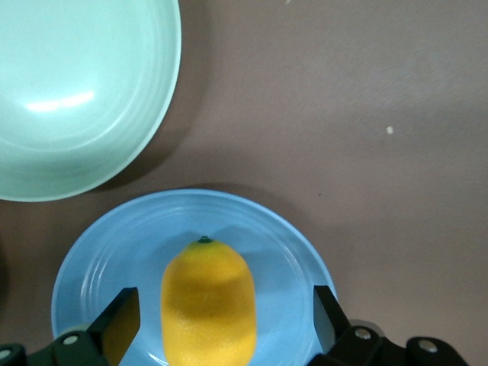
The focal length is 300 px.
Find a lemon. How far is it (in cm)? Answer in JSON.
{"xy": [210, 301], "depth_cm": 16.5}
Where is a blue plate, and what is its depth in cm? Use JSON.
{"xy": [100, 252], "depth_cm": 20.7}
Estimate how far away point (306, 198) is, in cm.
21.4
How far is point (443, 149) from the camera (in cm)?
20.4
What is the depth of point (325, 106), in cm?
20.1
